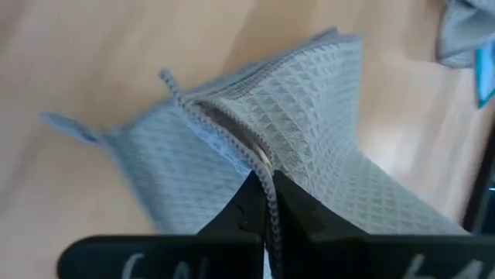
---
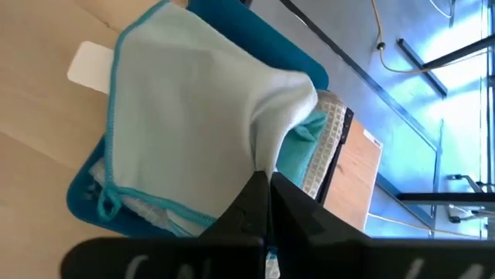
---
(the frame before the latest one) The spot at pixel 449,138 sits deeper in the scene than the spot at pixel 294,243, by 10.7in.
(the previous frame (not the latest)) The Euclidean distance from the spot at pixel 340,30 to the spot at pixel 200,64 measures 5.0in.
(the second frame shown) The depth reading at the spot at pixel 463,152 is 93.8in.
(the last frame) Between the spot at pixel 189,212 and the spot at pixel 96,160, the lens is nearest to the spot at pixel 189,212.
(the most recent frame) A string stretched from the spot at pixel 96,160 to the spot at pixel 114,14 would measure 6.5in.
